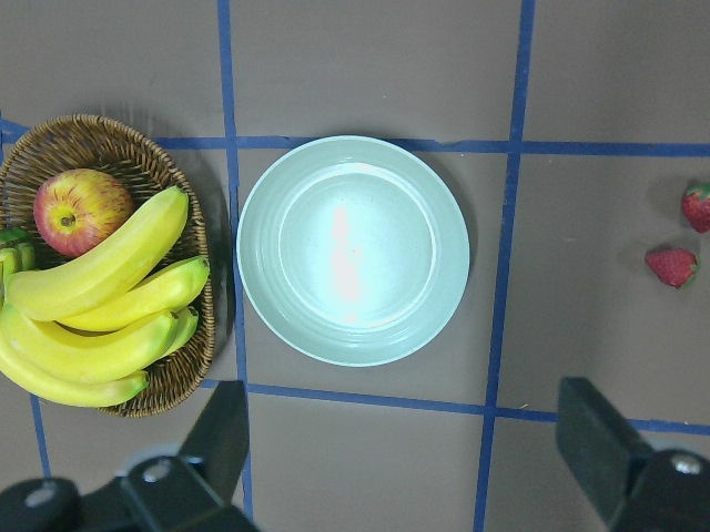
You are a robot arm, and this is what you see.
In this picture, the plate at (353, 252) is left of the gripper or right?
left
How far should you strafe to line up with the basket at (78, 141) in mm?
265 mm to the left
vertical offset of the basket from the tool axis in the end effector's frame in mm?
83 mm up
how much left or right till im lined up with the strawberry at (673, 266)
Give it in mm.
219 mm to the right
